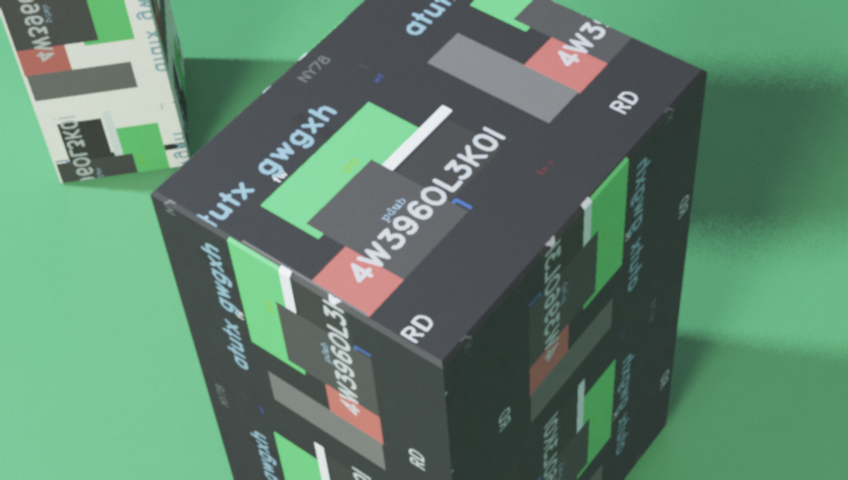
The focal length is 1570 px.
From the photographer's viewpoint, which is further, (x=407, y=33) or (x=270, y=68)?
(x=270, y=68)

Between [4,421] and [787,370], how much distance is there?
0.20 metres

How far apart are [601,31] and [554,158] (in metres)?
0.03

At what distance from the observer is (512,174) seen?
27.8 centimetres

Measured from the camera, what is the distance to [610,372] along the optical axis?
1.080 feet

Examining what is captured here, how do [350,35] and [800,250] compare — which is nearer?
[350,35]

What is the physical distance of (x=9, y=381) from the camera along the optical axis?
1.337 ft

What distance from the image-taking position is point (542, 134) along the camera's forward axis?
284mm

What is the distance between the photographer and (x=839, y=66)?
18.20 inches

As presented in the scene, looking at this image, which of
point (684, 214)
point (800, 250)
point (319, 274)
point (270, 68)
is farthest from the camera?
point (270, 68)

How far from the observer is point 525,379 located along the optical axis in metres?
0.29

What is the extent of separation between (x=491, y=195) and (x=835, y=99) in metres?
0.21

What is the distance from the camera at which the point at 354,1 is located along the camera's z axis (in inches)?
19.37

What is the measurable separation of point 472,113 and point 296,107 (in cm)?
3.3

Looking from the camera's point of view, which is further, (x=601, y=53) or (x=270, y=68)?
(x=270, y=68)

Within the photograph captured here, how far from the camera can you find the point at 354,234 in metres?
0.27

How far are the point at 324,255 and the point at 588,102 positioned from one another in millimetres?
58

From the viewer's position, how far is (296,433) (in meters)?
0.31

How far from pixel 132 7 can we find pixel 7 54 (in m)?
0.10

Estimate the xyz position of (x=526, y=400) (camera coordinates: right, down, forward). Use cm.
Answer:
(1.9, 3.0, 29.4)

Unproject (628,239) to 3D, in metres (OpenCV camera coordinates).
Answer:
(0.039, 0.000, 0.300)

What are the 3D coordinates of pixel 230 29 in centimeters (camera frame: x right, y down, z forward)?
(-6.0, -6.5, 48.7)

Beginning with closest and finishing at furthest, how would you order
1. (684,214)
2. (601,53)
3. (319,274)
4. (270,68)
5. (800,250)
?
(319,274) → (601,53) → (684,214) → (800,250) → (270,68)
